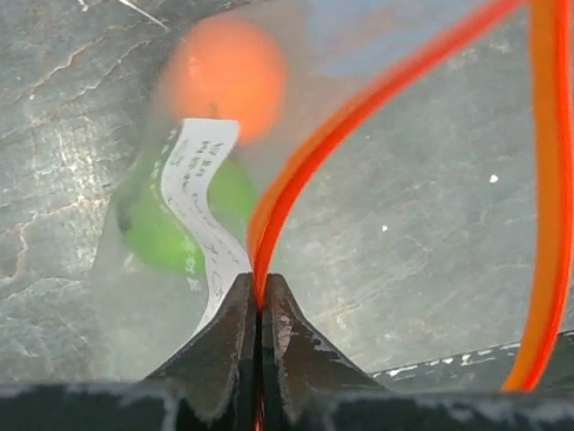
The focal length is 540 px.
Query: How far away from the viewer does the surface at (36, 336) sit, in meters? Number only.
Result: 0.390
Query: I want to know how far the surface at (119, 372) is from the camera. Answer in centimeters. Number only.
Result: 40.9
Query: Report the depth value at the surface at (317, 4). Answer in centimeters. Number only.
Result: 37.5
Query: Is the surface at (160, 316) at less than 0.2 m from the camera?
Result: No.
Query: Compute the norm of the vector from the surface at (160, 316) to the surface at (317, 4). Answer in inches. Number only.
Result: 10.0
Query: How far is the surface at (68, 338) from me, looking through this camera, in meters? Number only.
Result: 0.395
